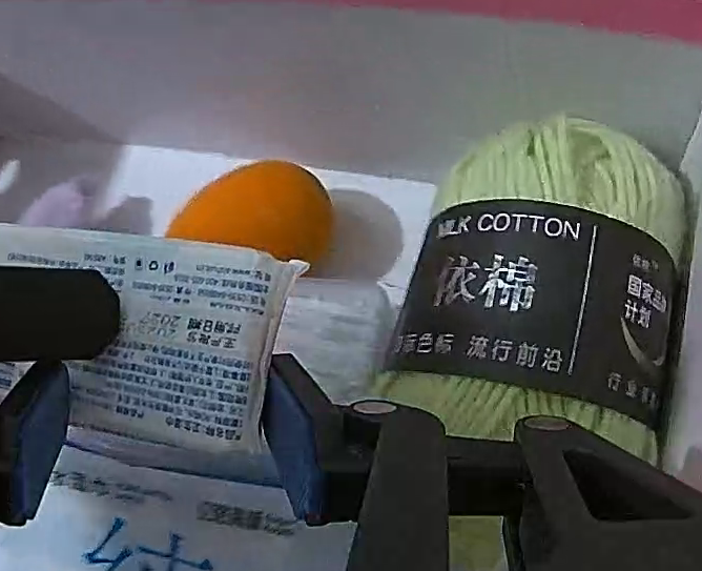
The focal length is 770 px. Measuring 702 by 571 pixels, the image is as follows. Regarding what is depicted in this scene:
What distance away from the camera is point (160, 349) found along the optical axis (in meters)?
0.134

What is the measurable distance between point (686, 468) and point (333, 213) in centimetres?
13.6

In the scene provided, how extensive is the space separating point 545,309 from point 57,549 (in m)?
0.153

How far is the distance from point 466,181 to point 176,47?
3.72 inches

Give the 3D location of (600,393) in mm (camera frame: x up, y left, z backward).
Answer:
(-24, -55, -165)

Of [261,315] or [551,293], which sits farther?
[551,293]

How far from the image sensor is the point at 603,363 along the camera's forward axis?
16.7cm

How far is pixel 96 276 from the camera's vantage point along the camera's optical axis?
125 millimetres

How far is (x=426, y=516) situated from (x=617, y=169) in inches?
5.08

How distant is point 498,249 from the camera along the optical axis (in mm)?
178

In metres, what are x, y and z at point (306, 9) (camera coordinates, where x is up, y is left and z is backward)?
(0.069, 0.010, -0.189)

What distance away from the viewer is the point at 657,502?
0.082 m

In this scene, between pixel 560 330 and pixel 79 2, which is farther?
pixel 79 2

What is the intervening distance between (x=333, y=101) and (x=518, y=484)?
16.0 centimetres

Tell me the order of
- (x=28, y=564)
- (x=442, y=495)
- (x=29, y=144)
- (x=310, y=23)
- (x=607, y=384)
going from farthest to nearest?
(x=29, y=144) > (x=28, y=564) > (x=310, y=23) > (x=607, y=384) > (x=442, y=495)

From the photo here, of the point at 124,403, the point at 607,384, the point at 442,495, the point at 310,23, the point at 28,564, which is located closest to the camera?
the point at 442,495

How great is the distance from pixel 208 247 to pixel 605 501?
8.3cm

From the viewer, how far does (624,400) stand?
0.167 m

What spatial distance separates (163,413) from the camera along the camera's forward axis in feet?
0.432

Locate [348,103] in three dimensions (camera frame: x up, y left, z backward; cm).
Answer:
(5.3, 0.0, -22.6)

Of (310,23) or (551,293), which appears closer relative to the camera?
(551,293)

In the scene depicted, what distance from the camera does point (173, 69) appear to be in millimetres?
231

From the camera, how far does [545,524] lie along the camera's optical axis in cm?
7.6
